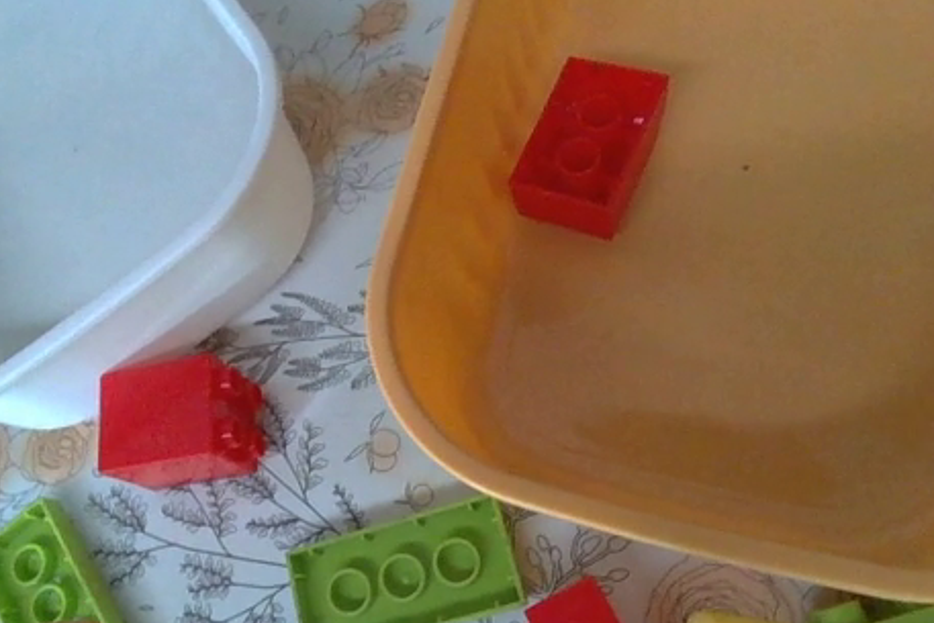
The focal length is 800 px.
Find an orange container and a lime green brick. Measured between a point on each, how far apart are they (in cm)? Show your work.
Orange container: at (777, 380), depth: about 22.0 cm
Lime green brick: at (436, 568), depth: about 21.9 cm
Difference in the image plane: about 10.8 cm
Depth difference = 22.0 - 21.9 = 0.1 cm
Straight-line distance = sqrt(difference in the image plane^2 + depth difference^2) = sqrt(10.8^2 + 0.1^2) = 10.8 cm
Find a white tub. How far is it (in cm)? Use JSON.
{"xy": [37, 170], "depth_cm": 32.4}
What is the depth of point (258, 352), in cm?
27.3
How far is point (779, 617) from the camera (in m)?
0.205
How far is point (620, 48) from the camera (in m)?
0.266
